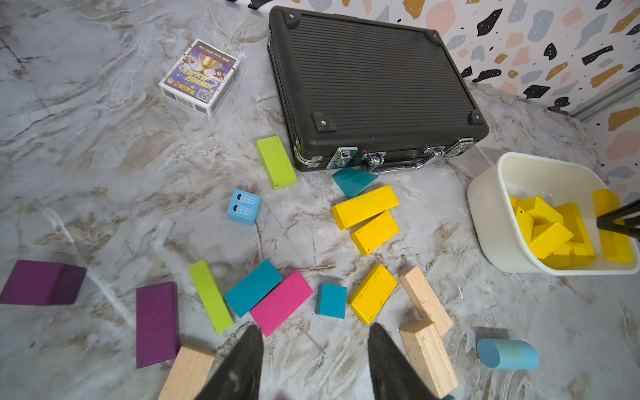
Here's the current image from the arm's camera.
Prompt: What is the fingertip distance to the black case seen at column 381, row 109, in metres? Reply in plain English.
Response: 0.266 m away.

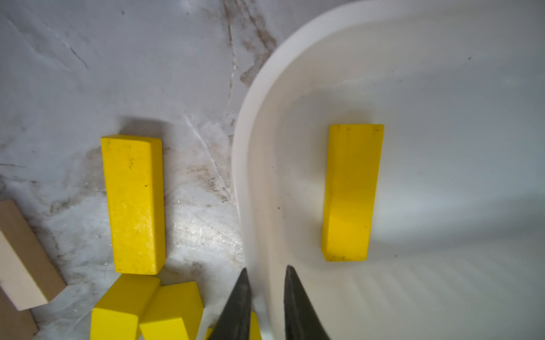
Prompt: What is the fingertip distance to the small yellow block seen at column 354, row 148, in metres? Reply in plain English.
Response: 0.084 m away.

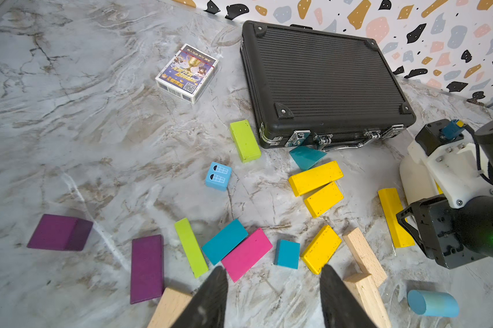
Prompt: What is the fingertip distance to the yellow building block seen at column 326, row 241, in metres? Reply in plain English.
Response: 0.199 m away.

